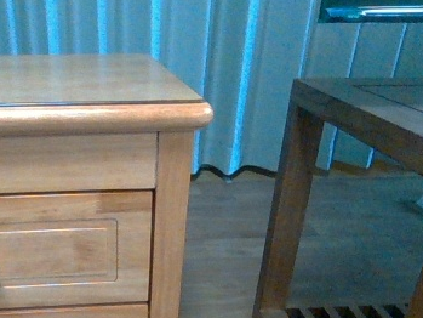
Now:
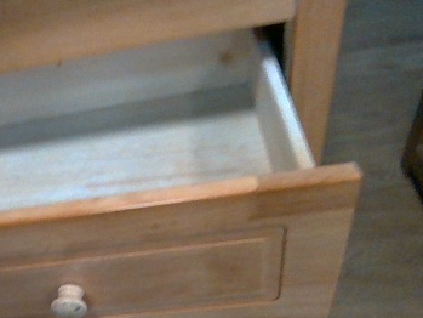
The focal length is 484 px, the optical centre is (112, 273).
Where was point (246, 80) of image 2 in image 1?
hidden
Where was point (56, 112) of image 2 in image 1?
out of view
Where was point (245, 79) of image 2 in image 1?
hidden
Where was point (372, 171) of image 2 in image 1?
out of view
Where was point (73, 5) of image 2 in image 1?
out of view
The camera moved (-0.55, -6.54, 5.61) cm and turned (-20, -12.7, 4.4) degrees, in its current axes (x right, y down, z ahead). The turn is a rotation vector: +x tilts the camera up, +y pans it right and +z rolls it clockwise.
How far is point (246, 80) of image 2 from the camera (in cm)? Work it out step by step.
In image 1: hidden, so can't triangulate
Estimated depth ≈ 51.1 cm
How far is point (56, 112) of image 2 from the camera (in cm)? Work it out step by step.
In image 1: out of view, so can't triangulate
Estimated depth ≈ 54.7 cm
